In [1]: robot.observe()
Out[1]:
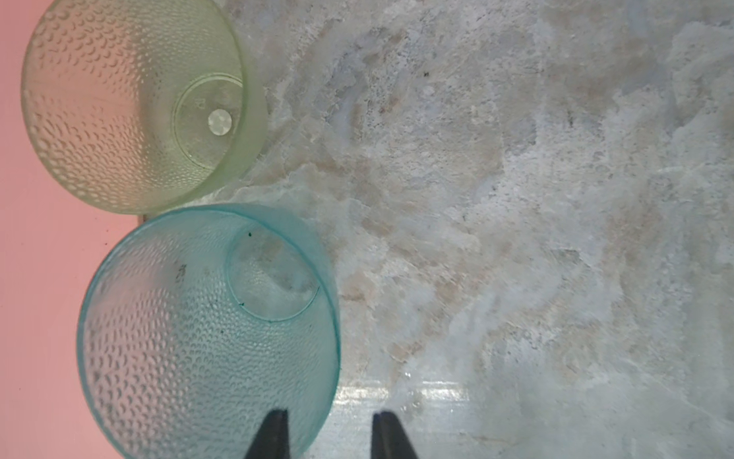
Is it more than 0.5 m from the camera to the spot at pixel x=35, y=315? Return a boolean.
false
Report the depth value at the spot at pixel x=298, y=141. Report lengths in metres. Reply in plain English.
Around 0.237 m.
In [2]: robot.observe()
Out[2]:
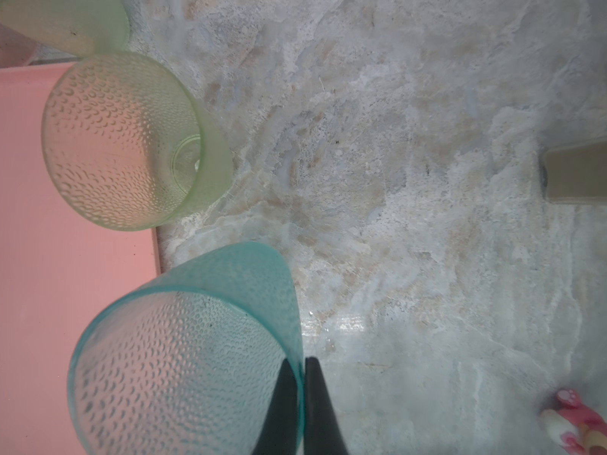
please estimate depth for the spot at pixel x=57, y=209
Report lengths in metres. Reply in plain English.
Looks like 0.215 m.
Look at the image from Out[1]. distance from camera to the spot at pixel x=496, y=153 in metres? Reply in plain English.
Looks like 0.241 m.
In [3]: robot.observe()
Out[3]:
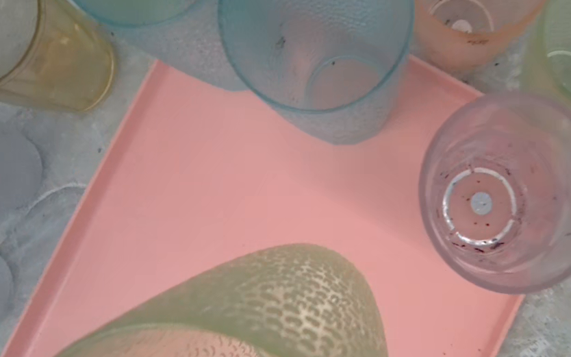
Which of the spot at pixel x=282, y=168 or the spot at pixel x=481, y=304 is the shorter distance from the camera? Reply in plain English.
Looks like the spot at pixel x=481, y=304.
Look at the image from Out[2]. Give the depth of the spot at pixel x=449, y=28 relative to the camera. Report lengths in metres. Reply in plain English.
It's about 0.204 m away.
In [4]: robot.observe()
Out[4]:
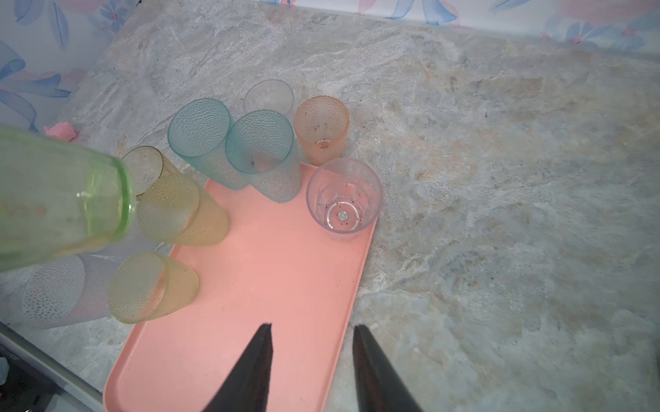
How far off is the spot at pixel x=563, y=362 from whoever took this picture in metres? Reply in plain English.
Around 0.259 m.
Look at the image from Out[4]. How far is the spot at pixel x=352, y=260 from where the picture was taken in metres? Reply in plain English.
Approximately 0.317 m.
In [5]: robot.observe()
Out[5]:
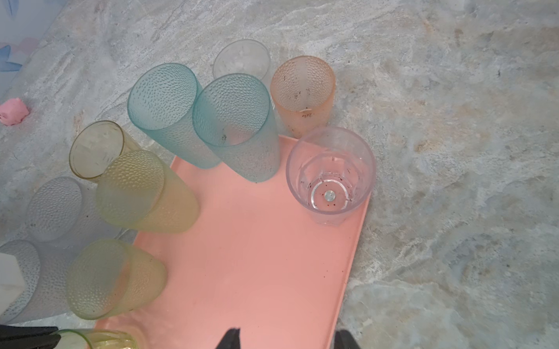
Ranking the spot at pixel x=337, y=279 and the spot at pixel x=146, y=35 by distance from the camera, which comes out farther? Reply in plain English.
The spot at pixel x=146, y=35 is the farther one.
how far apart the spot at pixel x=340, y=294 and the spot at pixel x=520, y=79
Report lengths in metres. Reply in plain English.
~0.349 m
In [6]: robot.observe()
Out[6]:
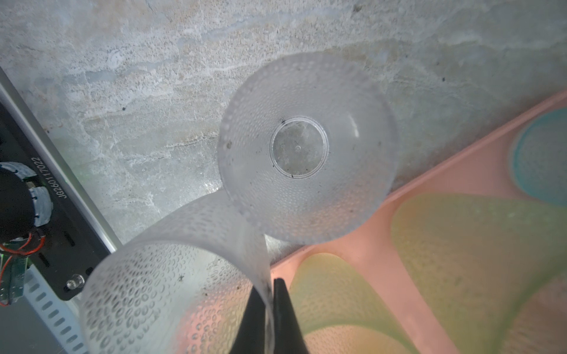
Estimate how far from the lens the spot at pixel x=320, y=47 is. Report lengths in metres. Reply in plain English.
Depth: 0.148 m.
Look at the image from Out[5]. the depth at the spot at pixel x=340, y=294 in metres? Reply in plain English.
I'd say 0.285 m.
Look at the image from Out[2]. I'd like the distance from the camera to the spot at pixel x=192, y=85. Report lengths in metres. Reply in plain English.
Maybe 0.209 m.
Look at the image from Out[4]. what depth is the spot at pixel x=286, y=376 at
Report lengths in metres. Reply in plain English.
Approximately 0.284 m.
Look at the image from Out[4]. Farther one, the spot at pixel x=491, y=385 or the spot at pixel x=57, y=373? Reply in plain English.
The spot at pixel x=57, y=373 sits farther back.
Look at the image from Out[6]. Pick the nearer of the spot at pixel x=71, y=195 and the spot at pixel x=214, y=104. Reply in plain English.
The spot at pixel x=214, y=104 is in front.
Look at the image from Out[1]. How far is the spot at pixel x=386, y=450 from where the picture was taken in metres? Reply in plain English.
0.085 m, roughly.
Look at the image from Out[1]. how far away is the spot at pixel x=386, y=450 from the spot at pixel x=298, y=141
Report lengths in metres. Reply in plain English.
I'd say 0.178 m.
